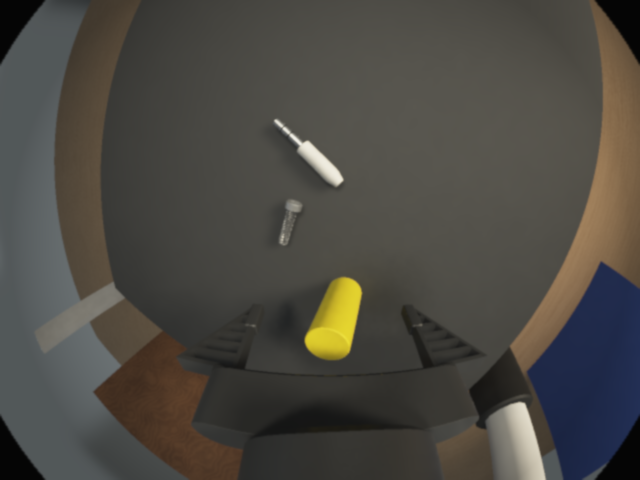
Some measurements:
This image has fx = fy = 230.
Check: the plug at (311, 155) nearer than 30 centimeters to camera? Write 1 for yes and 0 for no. 1
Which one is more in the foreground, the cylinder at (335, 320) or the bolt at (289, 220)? the cylinder
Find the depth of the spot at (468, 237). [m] approx. 0.144 meters
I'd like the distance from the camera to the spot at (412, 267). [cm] approx. 16.3 centimeters
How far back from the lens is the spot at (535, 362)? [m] approx. 0.721 meters
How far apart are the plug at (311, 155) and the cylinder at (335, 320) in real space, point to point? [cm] approx. 10.7 centimeters
